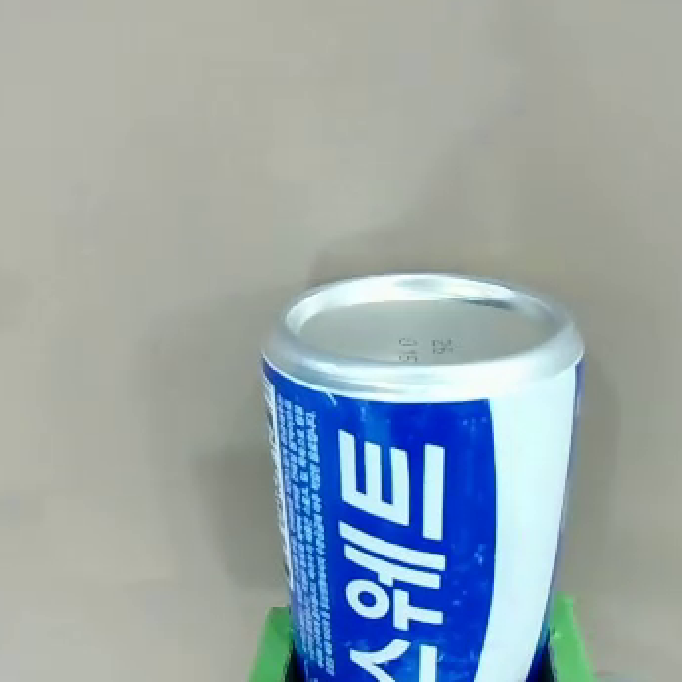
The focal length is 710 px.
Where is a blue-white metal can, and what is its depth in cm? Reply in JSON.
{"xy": [422, 390], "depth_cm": 9.0}
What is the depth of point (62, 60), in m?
0.125
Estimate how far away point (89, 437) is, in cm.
16.4
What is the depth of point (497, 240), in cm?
13.5
